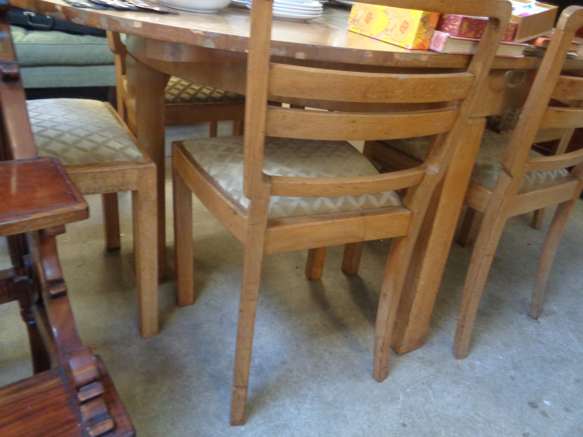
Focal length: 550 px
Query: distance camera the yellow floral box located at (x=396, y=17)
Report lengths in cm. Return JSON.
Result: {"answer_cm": 127.0}
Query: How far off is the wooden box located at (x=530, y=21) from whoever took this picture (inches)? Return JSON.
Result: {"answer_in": 52.7}
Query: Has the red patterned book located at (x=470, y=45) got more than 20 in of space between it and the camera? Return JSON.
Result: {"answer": true}
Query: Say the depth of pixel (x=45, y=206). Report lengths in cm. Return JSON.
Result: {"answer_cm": 83.3}
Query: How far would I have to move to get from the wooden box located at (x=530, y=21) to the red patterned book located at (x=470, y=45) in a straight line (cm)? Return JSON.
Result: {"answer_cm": 20.5}
